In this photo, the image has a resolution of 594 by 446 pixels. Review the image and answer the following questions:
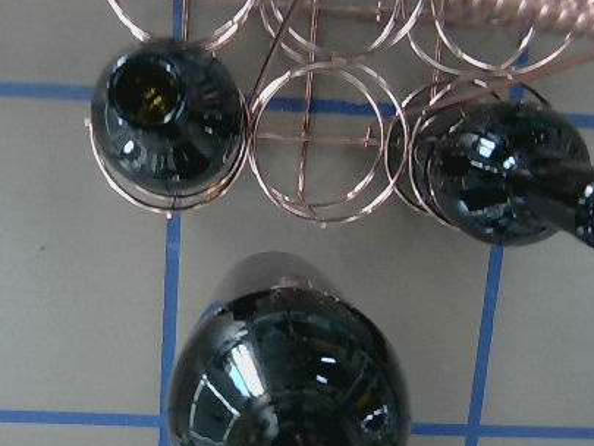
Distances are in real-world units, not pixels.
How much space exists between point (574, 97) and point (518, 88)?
42mm

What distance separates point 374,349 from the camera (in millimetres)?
192

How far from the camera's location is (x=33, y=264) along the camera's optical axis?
1.566ft

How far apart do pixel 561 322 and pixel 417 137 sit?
8.96 inches

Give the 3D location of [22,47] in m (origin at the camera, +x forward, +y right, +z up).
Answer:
(0.453, -0.186, 0.119)

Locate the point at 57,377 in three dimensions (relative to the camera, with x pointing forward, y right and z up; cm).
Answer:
(49.3, -17.8, -11.6)

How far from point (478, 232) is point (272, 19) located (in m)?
0.22

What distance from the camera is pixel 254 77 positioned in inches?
18.64

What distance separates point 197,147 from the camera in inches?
11.78

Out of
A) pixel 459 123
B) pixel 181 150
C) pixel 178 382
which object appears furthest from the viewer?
pixel 459 123

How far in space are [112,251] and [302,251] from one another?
0.14 m

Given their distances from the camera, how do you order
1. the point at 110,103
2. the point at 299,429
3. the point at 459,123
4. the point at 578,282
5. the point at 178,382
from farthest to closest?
the point at 578,282 → the point at 459,123 → the point at 110,103 → the point at 178,382 → the point at 299,429

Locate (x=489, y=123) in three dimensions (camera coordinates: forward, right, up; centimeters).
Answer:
(33.6, 9.2, 4.8)

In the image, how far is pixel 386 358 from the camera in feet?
0.64

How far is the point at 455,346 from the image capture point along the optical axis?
0.52 m

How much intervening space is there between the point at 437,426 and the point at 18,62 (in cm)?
40.8

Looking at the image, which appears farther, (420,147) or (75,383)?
(75,383)

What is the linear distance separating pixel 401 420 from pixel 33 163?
1.190 ft

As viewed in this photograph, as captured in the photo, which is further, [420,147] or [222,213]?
[222,213]

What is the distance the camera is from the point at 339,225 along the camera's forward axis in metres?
0.50

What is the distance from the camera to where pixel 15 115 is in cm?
46.0

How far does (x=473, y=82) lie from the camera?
0.48 m
